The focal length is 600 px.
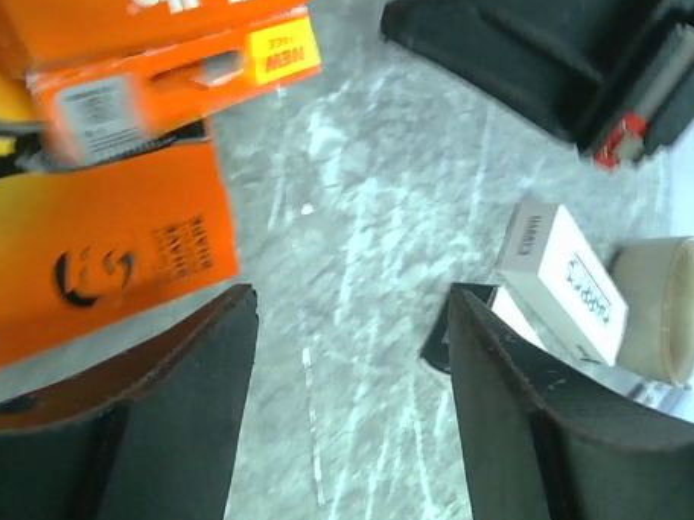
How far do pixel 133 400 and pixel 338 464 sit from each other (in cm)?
24.4

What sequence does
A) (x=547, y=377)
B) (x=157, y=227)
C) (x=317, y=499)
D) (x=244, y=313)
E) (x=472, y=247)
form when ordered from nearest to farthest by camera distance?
(x=547, y=377)
(x=244, y=313)
(x=157, y=227)
(x=317, y=499)
(x=472, y=247)

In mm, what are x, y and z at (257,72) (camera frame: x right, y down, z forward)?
(-30, -64, 200)

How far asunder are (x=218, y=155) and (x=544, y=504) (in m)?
0.20

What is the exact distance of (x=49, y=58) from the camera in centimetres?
14.5

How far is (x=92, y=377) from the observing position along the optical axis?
9.0 cm

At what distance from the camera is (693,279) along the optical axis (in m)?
0.60

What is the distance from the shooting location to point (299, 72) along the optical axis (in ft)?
0.70

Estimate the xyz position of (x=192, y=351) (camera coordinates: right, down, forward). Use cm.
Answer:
(-2.6, 1.5, 10.2)

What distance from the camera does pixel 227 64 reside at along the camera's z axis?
191 millimetres

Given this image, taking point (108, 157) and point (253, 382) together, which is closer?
point (108, 157)

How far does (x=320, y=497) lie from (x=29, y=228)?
195mm

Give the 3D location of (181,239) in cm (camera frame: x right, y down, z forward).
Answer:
(-5.6, -0.7, 20.7)

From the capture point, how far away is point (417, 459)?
0.36m

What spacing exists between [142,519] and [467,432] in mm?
64

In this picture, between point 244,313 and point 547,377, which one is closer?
point 547,377

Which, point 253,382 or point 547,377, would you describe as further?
point 253,382

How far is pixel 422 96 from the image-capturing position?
0.34 metres

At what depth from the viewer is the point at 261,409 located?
0.27 m

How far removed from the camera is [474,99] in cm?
37.3

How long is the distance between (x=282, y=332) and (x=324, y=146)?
0.09 metres

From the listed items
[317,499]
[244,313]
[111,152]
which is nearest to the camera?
[244,313]

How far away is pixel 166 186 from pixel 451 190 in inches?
8.00
